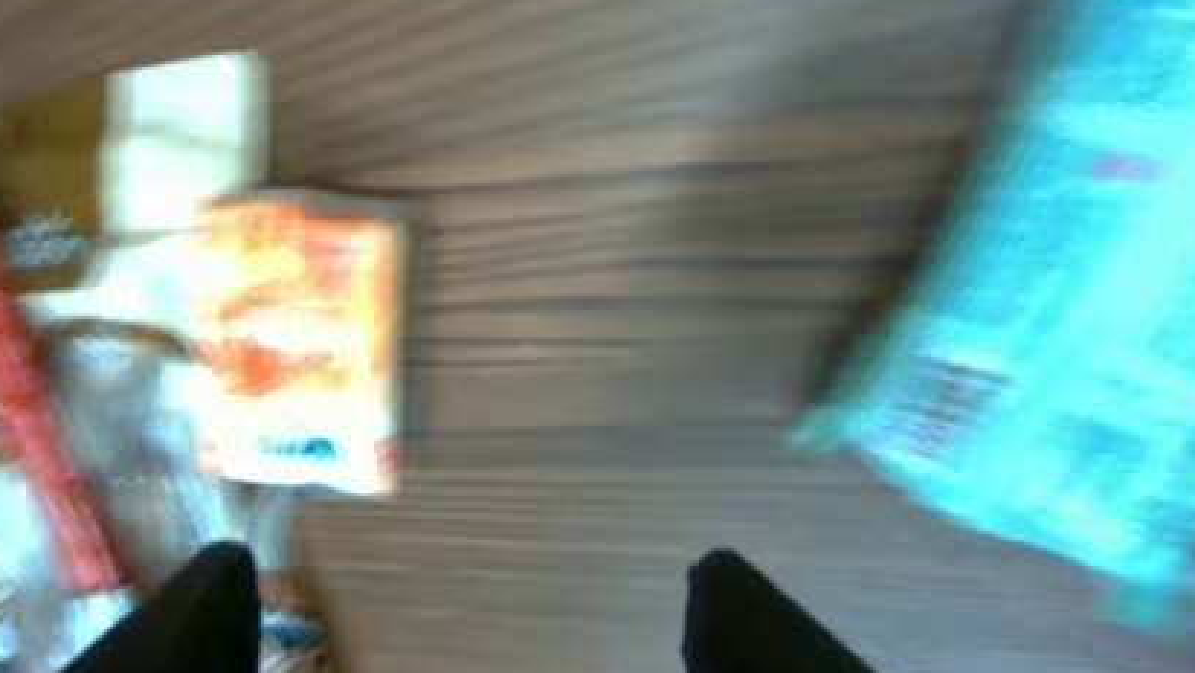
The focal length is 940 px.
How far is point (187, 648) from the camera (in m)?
0.072
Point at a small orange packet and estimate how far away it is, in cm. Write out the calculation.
Pixel: (300, 346)
Edge pixels: (288, 486), (299, 190)
Span in pixels = sqrt((299 - 288)^2 + (486 - 190)^2) = 296 px
Actual span ≈ 7.6 cm
Distance from the camera = focal length * actual span / span in pixels = 940 * 7.6 / 296 = 24.1 cm
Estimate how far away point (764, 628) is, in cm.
7.3
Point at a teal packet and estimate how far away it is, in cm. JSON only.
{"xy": [1144, 311], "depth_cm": 17.0}
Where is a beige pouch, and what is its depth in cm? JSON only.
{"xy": [158, 282], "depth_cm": 25.9}
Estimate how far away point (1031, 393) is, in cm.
18.4
